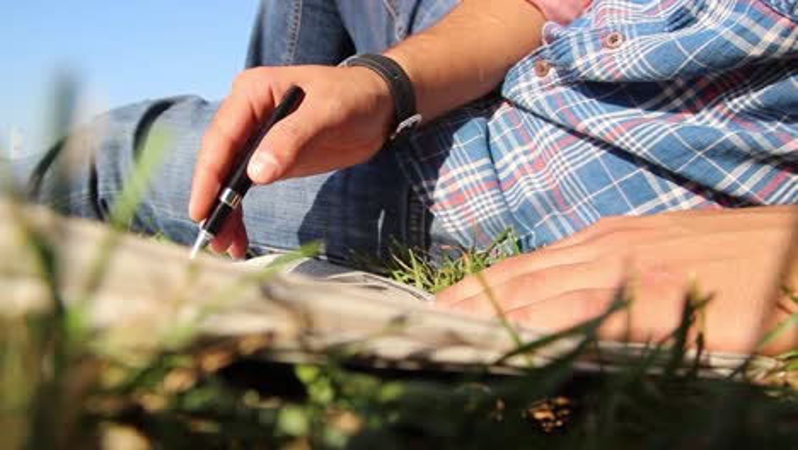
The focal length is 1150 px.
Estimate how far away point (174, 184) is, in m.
1.033
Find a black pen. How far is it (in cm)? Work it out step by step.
Location: (241, 176)
Edge pixels: (191, 258), (295, 87)
Span in the image = √((295 - 191)² + (258 - 87)²) = 200 px
Actual span ≈ 13.0 cm
Depth = focal length · actual span / span in the image = 1150 · 13.0 / 200 = 74.8 cm
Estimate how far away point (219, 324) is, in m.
0.411
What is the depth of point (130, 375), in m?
0.403
